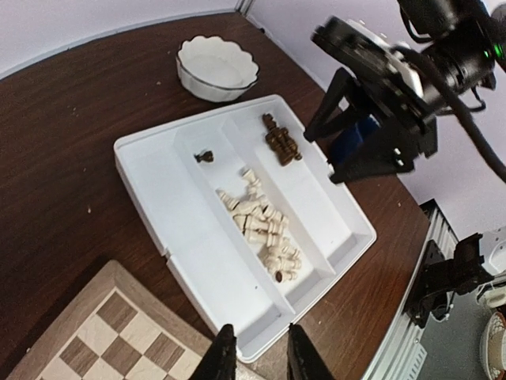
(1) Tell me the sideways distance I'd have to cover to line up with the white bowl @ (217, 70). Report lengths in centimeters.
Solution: Left by 8.0cm.
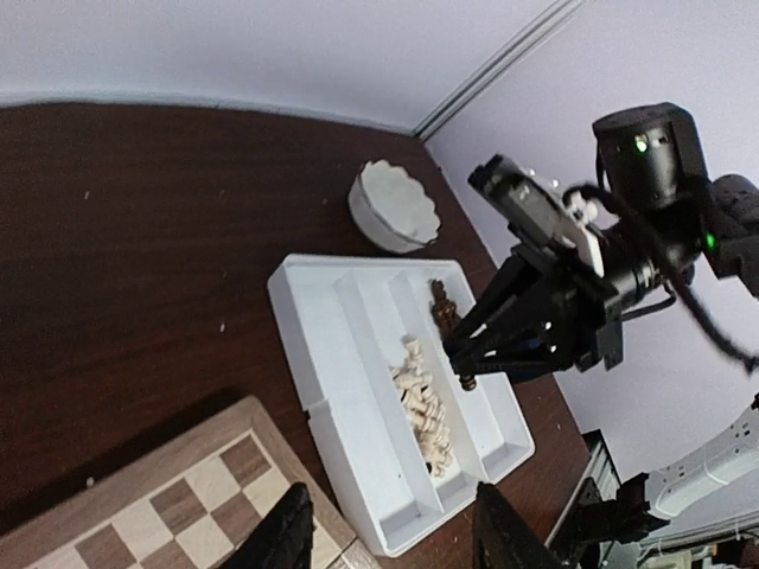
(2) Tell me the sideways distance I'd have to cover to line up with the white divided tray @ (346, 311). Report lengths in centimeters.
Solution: Left by 4.9cm.
